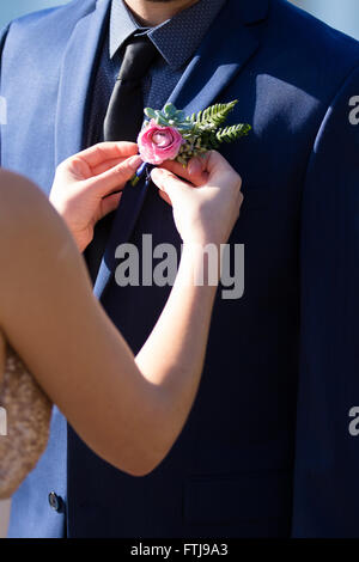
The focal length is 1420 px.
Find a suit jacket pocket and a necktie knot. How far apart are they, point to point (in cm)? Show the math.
Suit jacket pocket: at (238, 498), depth ≈ 155.4 cm
Necktie knot: at (137, 59), depth ≈ 155.3 cm
Offset across the image ≈ 49.2 cm
Depth offset = 155.4 - 155.3 = 0.1 cm
Total distance = √(offset across the image² + depth offset²) = √(49.2² + 0.1²) = 49.2 cm
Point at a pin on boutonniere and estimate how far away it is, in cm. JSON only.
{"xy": [184, 134], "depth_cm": 147.0}
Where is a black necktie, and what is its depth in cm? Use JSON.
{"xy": [122, 126], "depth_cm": 154.9}
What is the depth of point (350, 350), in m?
1.514
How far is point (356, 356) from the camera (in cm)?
151.7
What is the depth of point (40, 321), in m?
1.222
